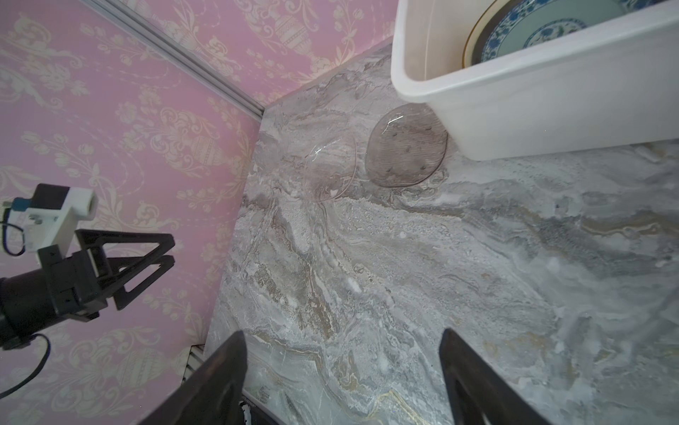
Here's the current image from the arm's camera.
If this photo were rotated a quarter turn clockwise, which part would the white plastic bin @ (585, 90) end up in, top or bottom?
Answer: bottom
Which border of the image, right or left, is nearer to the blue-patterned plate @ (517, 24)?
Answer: right
